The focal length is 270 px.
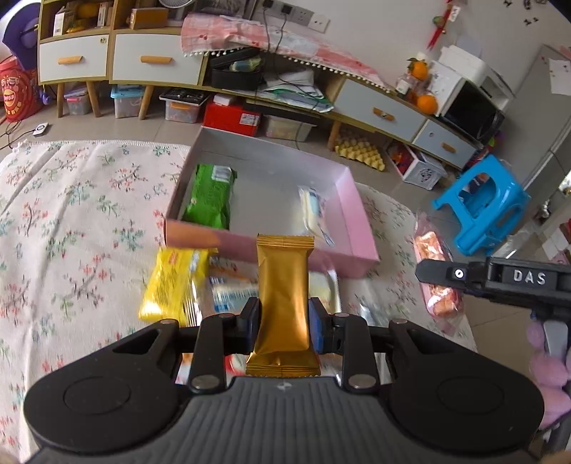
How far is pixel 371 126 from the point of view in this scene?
3.579 ft

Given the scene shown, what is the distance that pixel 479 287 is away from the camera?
12.9cm

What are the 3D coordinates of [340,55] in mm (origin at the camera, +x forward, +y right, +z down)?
(869, 235, -760)

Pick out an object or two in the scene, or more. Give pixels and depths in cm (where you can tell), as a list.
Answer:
- green packet (211, 196): 27.8 cm
- gold snack packet (283, 285): 15.6 cm
- blue plastic stool (481, 207)
- clear white packet (314, 211)
- floral cloth (71, 221): 24.3 cm
- pink box (353, 213): 39.1 cm

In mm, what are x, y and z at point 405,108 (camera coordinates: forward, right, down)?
(1008, 556, -609)

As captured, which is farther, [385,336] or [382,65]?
[382,65]

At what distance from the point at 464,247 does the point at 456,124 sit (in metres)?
0.63

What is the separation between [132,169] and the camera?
1.060ft

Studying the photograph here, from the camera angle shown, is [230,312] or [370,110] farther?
[370,110]

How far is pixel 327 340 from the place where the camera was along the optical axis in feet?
0.34

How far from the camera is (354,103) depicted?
0.99 metres

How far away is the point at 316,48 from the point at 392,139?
80.2 centimetres

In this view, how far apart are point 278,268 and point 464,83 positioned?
51.85 inches

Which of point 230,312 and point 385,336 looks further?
point 230,312

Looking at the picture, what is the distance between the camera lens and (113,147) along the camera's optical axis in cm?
33.0

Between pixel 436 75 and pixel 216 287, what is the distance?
141.5 centimetres

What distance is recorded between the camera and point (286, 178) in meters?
0.42

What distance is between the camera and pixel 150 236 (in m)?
0.28
